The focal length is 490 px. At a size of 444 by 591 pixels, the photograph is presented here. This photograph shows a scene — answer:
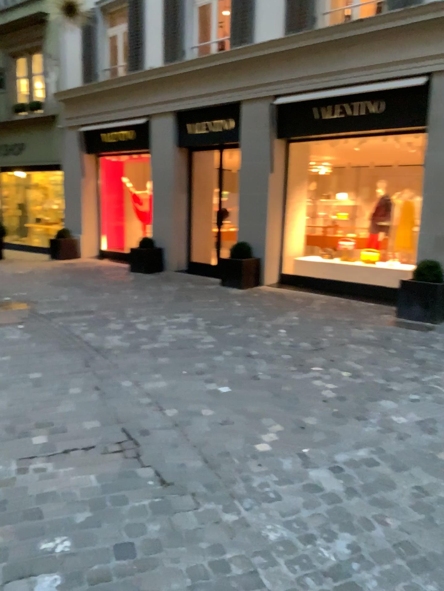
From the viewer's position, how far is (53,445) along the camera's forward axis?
2742 millimetres

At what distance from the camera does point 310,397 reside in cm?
356

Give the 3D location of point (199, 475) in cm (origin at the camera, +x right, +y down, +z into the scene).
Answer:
(-11, 94, 249)

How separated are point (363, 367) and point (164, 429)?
2.00 meters

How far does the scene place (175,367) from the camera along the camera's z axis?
4.19 m

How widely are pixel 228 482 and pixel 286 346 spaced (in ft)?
8.27

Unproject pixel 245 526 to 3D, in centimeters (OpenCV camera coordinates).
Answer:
(10, 101, 210)

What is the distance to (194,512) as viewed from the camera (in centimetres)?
219

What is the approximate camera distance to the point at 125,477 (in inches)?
96.2

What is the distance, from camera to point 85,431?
2.93 m

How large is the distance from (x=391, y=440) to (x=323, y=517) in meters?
0.92

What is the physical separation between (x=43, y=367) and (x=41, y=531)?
219cm

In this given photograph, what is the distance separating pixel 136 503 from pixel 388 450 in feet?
4.71

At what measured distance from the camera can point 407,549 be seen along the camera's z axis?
78.0 inches

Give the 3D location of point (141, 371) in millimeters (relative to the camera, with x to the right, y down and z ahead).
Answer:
(-656, 679, 4051)

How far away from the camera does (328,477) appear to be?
2.48 metres

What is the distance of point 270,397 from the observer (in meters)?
3.55
